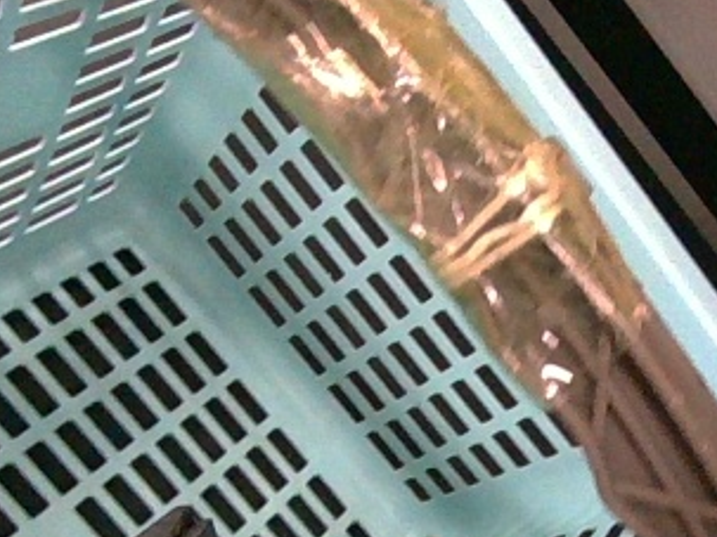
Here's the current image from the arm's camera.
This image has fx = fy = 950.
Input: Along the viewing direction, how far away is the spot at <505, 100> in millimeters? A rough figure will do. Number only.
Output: 99
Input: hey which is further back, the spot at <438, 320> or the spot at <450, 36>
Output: spot at <438, 320>
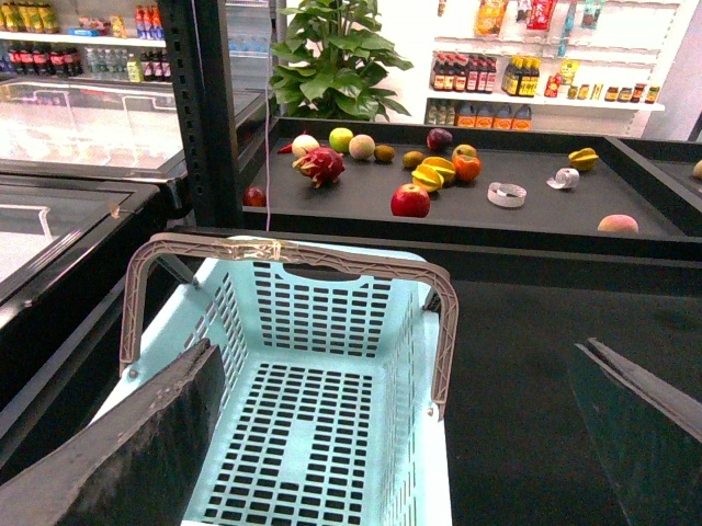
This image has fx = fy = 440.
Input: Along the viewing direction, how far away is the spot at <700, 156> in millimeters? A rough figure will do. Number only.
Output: 1598
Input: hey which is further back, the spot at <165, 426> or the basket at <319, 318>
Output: basket at <319, 318>
